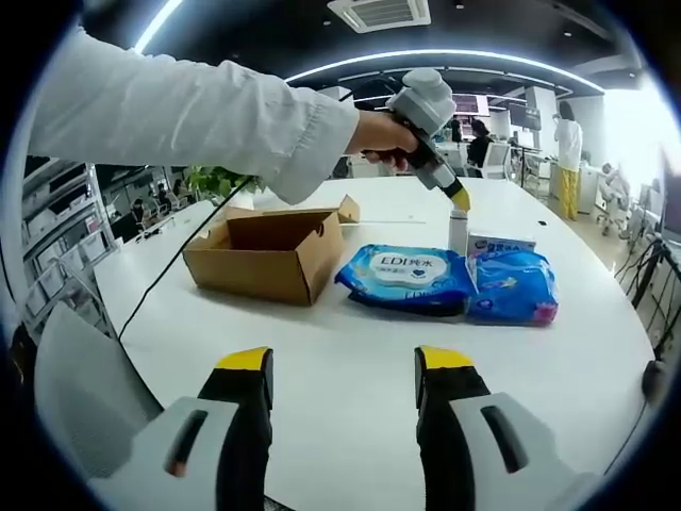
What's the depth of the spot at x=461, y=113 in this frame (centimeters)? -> 235.5 cm
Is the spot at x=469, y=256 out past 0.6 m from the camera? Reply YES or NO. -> NO
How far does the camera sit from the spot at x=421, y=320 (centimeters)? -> 25.7 cm
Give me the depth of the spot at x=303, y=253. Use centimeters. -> 29.3 cm
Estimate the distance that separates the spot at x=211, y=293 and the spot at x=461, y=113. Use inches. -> 133.9 in
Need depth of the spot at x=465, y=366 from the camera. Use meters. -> 0.079 m
